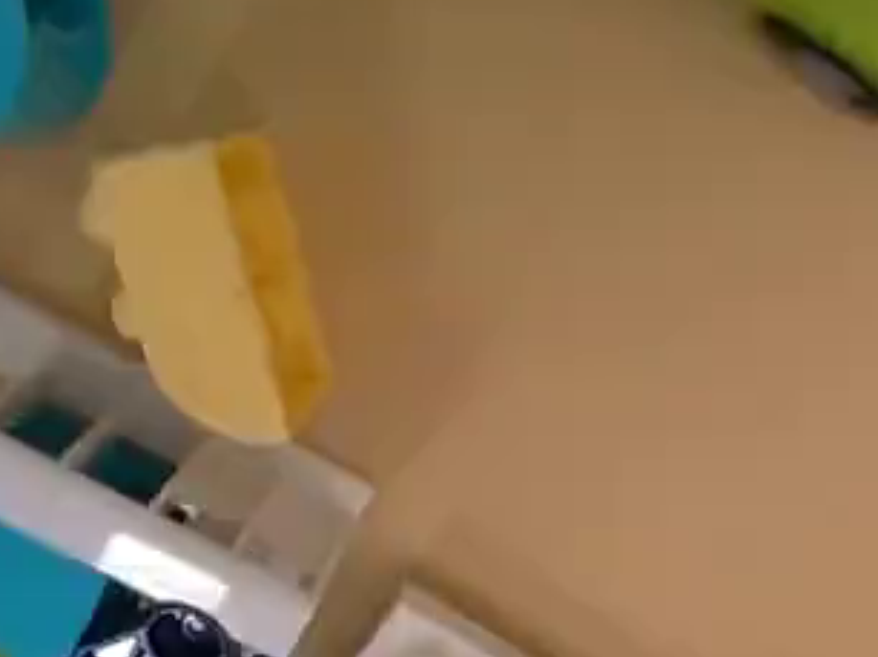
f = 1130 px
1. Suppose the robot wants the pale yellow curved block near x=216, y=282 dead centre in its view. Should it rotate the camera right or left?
left
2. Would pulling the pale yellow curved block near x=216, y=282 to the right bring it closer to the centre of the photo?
yes
